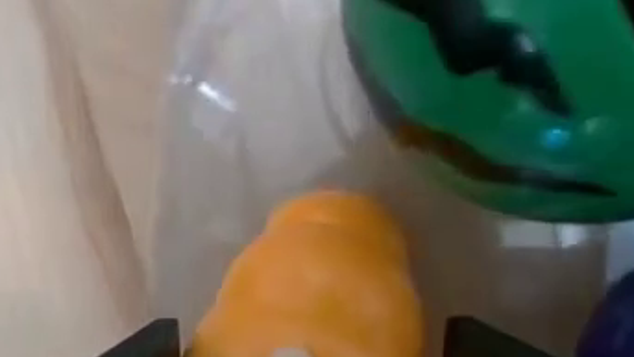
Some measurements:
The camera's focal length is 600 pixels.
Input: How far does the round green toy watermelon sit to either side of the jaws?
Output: right 2.1 centimetres
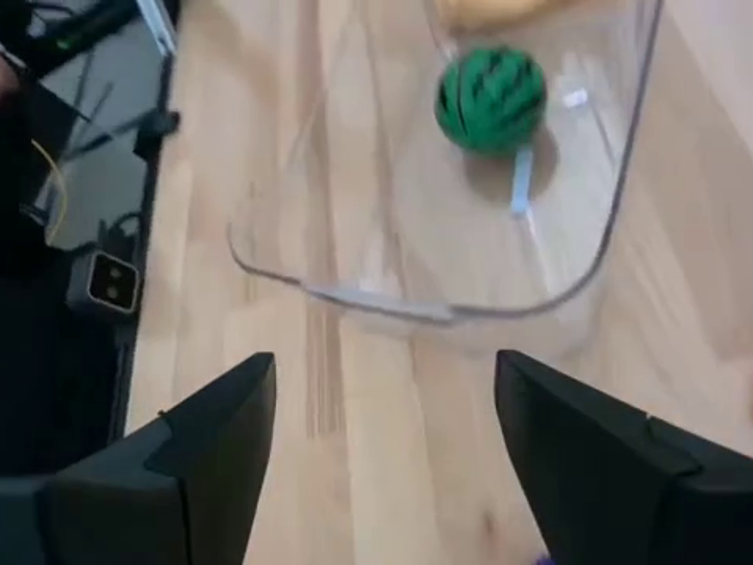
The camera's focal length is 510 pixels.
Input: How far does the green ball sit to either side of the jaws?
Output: right 7.4 centimetres
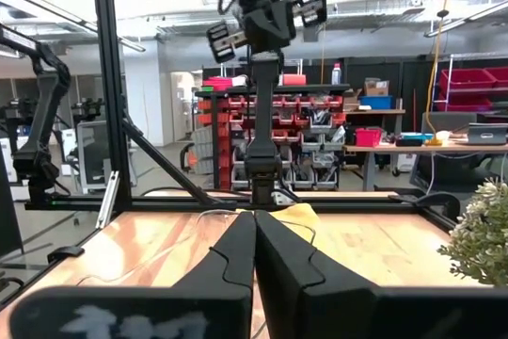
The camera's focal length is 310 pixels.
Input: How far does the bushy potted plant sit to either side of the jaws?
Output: right 22.1 centimetres
